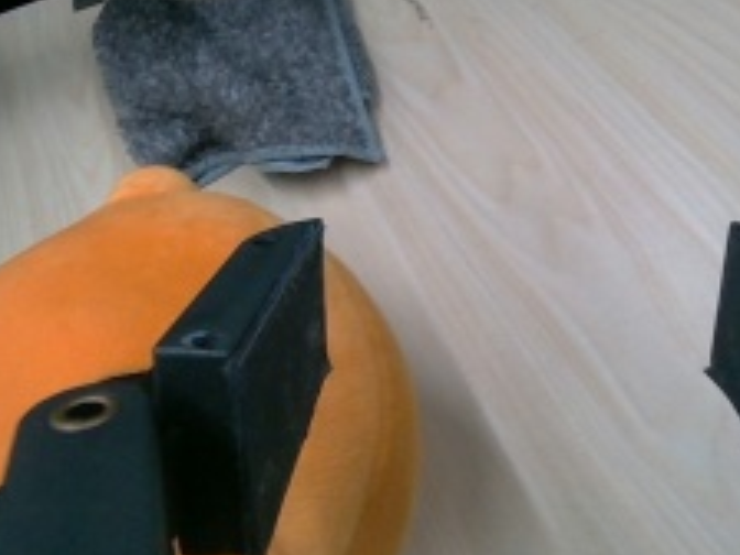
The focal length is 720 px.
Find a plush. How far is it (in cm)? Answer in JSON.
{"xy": [61, 322], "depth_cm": 15.5}
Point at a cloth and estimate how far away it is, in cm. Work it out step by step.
Position in the image: (236, 67)
Edge pixels: (112, 105), (361, 52)
Size in the image = sqrt((361 - 112)**2 + (105 - 52)**2) = 255 px
Real size ~ 12.4 cm
Depth = focal length * real size / size in the image = 720 * 12.4 / 255 = 35.0 cm
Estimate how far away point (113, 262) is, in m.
0.17
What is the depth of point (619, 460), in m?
0.23
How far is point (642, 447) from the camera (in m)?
0.23
